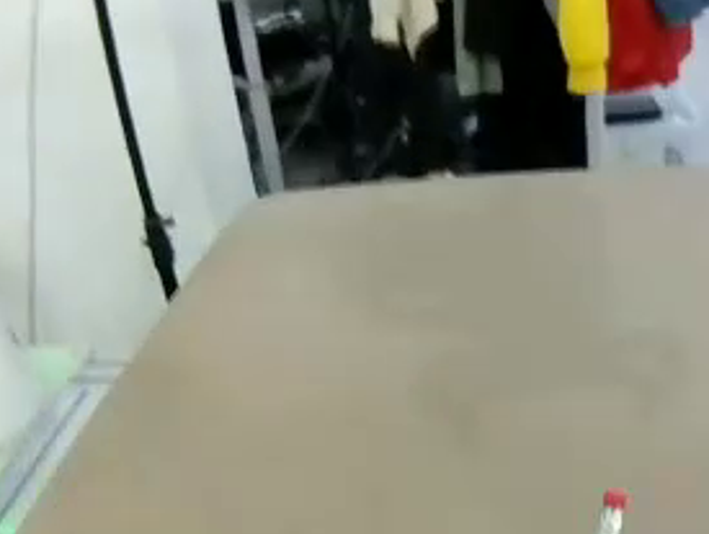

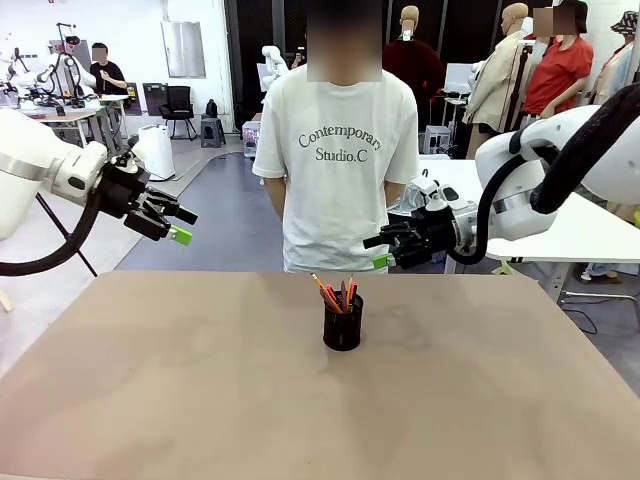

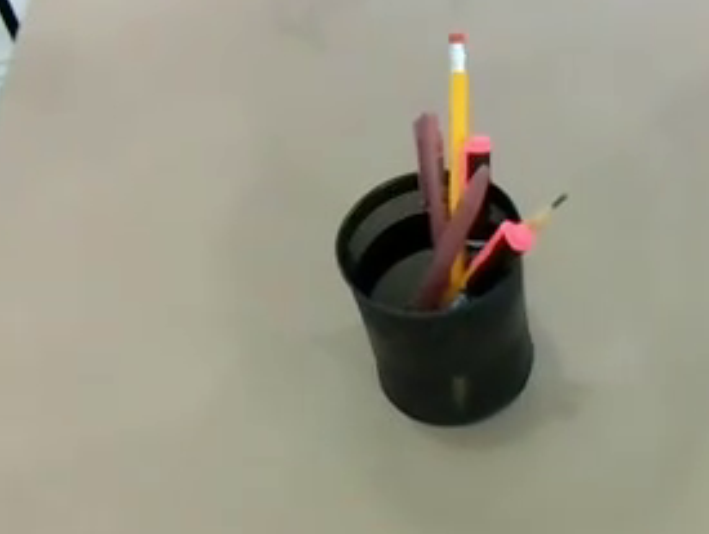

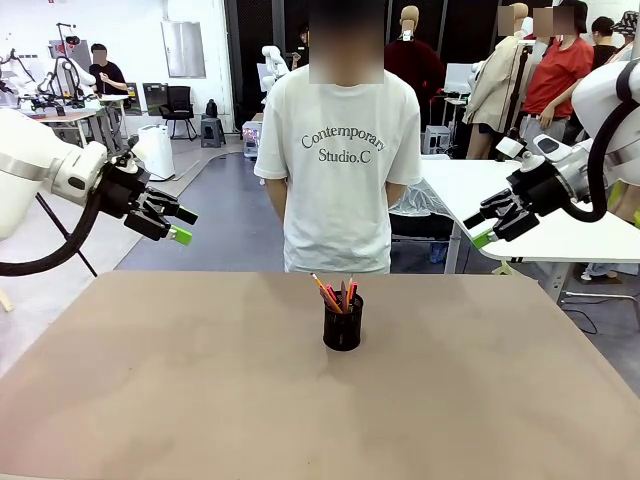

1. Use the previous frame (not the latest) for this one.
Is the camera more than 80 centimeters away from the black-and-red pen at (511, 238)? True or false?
False
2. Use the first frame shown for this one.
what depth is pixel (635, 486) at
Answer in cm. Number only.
47.3
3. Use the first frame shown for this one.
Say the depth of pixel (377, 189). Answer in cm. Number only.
88.0
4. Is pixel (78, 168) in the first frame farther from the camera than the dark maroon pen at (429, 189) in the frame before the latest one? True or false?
True
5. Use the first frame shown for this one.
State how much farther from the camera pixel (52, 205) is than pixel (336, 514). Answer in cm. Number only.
130.7
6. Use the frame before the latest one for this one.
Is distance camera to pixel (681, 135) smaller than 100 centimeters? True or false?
True
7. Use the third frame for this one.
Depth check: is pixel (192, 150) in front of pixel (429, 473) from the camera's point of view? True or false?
False
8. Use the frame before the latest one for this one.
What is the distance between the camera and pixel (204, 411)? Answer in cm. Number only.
49.9
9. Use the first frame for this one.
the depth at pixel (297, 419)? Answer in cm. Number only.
58.5
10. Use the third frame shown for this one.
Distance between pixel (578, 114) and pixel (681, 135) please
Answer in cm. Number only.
6.7
